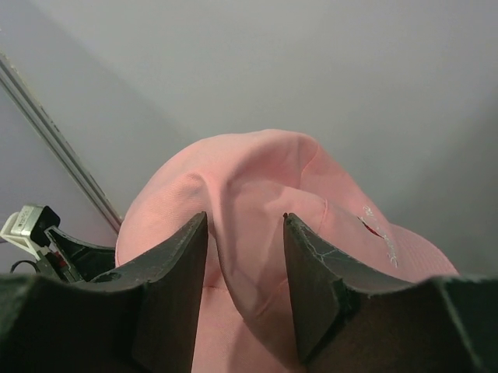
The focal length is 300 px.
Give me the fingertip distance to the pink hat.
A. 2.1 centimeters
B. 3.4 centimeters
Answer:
A.
